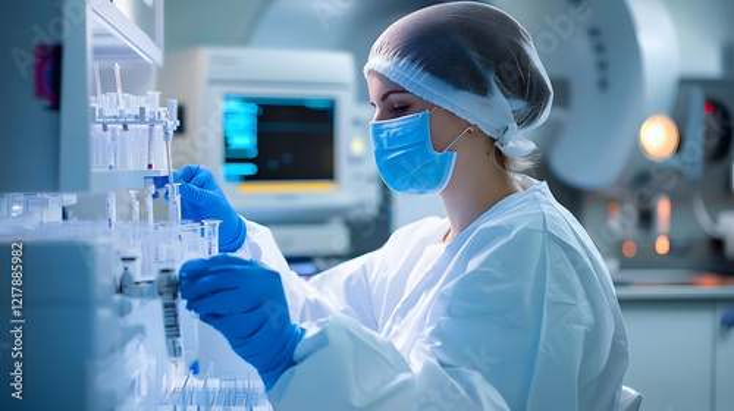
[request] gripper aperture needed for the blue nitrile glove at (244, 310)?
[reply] 0.10 metres.
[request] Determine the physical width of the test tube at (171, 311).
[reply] 0.02 metres.
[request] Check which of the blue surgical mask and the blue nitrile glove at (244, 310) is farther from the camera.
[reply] The blue surgical mask.
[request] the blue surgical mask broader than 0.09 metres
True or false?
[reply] True.
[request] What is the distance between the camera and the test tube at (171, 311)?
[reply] 1.35 metres.
